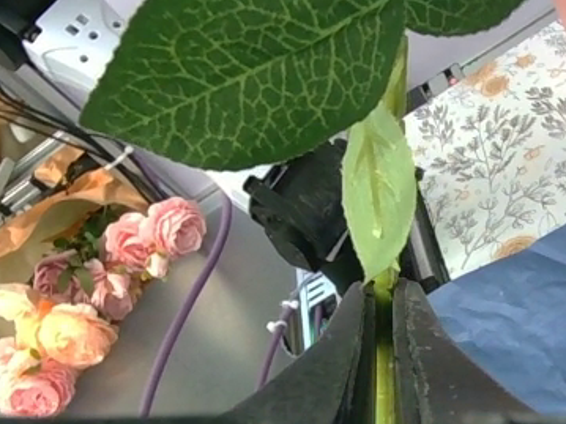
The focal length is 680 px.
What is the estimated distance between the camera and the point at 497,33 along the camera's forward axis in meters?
0.71

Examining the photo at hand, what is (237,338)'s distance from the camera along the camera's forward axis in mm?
653

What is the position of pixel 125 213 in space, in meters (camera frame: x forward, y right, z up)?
(0.871, -0.188, -0.002)

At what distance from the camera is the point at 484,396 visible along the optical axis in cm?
8.2

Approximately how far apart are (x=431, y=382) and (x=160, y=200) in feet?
2.58

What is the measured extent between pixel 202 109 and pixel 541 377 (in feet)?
1.21

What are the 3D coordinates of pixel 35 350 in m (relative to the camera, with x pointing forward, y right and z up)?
(0.768, -0.257, -0.147)

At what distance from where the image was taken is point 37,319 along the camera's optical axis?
768 millimetres

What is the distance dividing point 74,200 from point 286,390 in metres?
0.83

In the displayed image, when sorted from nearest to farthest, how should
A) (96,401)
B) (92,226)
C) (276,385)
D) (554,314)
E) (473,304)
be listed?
(276,385) → (554,314) → (473,304) → (96,401) → (92,226)

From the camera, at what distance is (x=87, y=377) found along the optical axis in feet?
2.56

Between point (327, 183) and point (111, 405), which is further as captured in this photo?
point (111, 405)

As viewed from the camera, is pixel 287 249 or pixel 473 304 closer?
pixel 473 304

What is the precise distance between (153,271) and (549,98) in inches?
17.74

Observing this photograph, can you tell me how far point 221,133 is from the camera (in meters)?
0.11

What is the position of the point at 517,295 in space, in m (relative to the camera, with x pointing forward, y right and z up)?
(0.445, 0.159, -0.057)

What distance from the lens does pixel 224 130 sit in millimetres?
109

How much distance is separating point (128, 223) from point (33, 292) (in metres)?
0.12

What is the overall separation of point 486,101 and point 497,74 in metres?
0.04

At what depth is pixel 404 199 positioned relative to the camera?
12.5 cm

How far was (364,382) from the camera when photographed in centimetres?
8.8

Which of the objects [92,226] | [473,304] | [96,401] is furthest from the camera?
[92,226]

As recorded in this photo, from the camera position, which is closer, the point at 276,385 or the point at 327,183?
the point at 276,385
